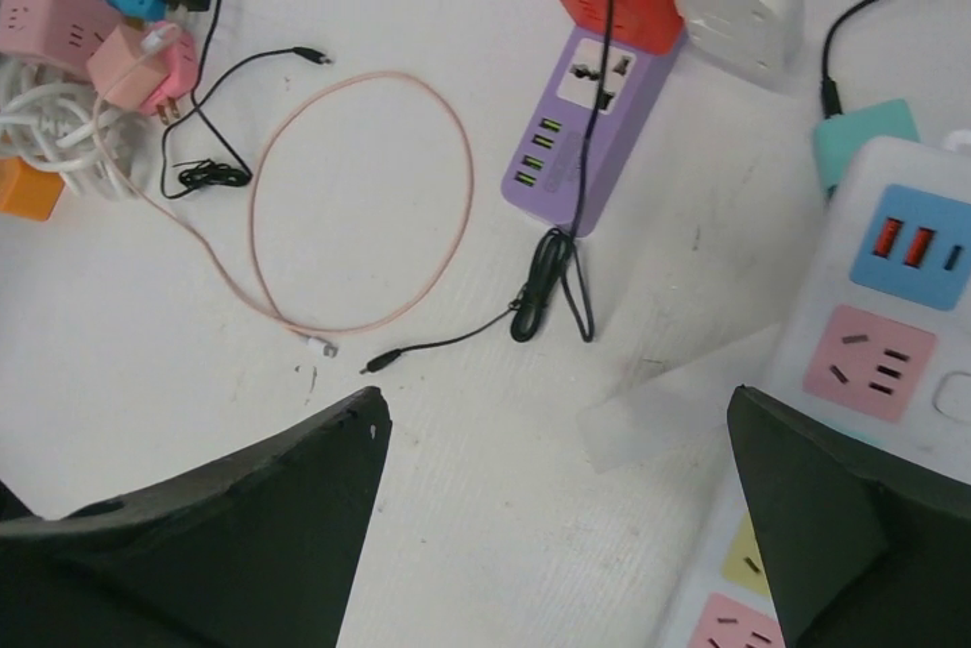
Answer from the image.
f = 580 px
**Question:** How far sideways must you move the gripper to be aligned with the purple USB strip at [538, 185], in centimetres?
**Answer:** 1.3 centimetres to the left, approximately.

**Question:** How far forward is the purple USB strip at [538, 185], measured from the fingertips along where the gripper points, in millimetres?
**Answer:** About 173 millimetres along the axis.

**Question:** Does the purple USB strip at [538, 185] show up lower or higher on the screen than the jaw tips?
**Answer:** The purple USB strip at [538, 185] is higher in the photo.

